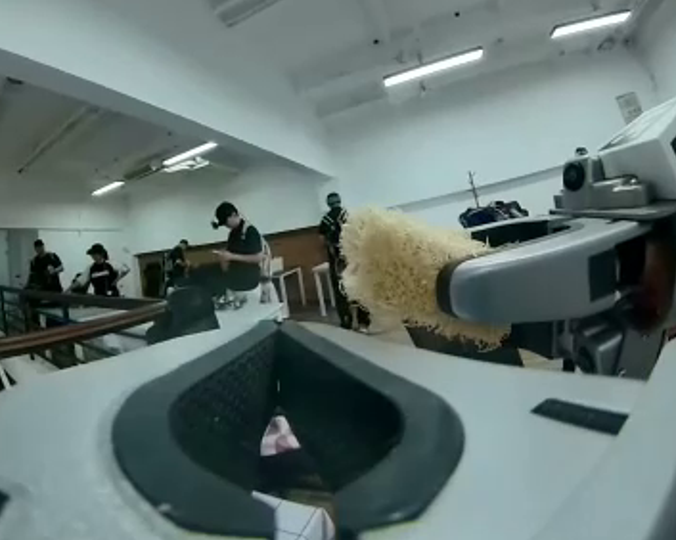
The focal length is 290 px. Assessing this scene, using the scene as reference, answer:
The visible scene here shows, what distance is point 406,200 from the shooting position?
3.96m

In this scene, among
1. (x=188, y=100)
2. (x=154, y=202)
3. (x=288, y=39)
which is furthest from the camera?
(x=154, y=202)

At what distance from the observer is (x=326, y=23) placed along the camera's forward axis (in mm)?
2030

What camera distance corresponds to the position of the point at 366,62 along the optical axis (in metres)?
2.73

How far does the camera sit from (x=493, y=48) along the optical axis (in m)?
2.98

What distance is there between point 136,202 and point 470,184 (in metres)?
5.28

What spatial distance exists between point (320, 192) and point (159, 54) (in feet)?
10.00

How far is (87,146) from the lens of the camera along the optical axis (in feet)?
8.39

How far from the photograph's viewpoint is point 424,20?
228.9 cm

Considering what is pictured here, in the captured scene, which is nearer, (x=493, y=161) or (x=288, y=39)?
(x=288, y=39)

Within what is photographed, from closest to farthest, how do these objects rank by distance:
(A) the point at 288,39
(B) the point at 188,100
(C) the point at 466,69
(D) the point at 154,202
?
(B) the point at 188,100
(A) the point at 288,39
(C) the point at 466,69
(D) the point at 154,202

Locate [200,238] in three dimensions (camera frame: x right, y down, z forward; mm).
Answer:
(-2092, -408, 4110)

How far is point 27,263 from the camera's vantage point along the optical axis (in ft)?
8.84

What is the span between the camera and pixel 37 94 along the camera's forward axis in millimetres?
1448

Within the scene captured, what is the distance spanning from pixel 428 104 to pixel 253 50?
8.864ft

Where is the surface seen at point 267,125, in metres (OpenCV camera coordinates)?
(-0.566, -1.187, 2.131)

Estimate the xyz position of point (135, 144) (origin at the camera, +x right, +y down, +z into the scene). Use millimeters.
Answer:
(-2630, -1514, 2901)

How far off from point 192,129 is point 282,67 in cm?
173.4

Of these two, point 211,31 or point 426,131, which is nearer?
point 211,31

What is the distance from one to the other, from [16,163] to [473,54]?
6.02m

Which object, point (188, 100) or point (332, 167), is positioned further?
point (332, 167)

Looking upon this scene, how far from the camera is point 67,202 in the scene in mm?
3066

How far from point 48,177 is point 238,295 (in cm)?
361.2
